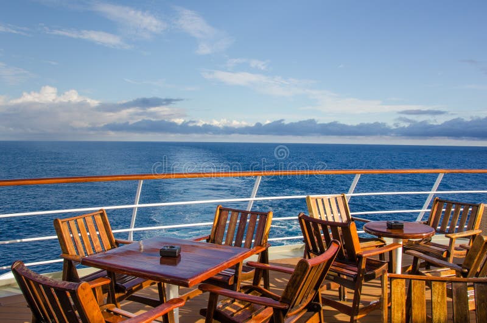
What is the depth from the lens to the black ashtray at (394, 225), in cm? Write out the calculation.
Opposite edges: (386, 225), (404, 225)
Real size across the view ≈ 14.9 cm
Size in pixels = 404 - 386 = 18 px
Focal length ≈ 360 px
Depth = focal length × real size / size in pixels = 360 × 14.9 / 18 = 298.0 cm
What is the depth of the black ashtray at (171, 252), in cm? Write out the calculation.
Opposite edges: (159, 251), (180, 251)
Real size across the view ≈ 12.6 cm
Size in pixels = 180 - 159 = 21 px
Depth = focal length × real size / size in pixels = 360 × 12.6 / 21 = 216.0 cm
